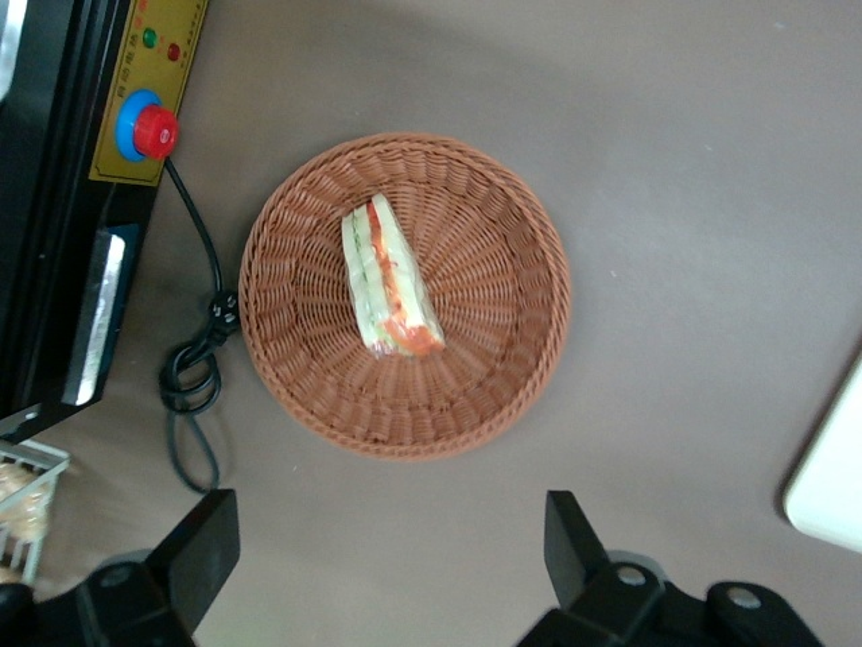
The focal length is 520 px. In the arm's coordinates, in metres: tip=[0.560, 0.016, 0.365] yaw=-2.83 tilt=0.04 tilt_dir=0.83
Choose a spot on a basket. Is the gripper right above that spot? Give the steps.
Basket: pixel (482, 239)
Where the gripper would land: (428, 337)
Offset right in the image ≈ 0.048 m
Offset up in the image ≈ 0.075 m
Image right, in the arm's axes = (cos(yaw), sin(yaw)) = (cos(-2.83), sin(-2.83)) = (-0.952, -0.307)
Image up, in the arm's axes = (-sin(yaw), cos(yaw)) = (0.307, -0.952)
Move = offset right × image right + offset up × image up = 0.048 × (-0.952, -0.307) + 0.075 × (0.307, -0.952) = (-0.023, -0.086) m
Target = tip + move = (0.560, 0.016) + (-0.023, -0.086) = (0.537, -0.070) m
Length of the move = √((-0.023)² + (-0.086)²) = 0.089 m
Lined up (within 0.02 m)? 0.089 ≥ 0.02, so no
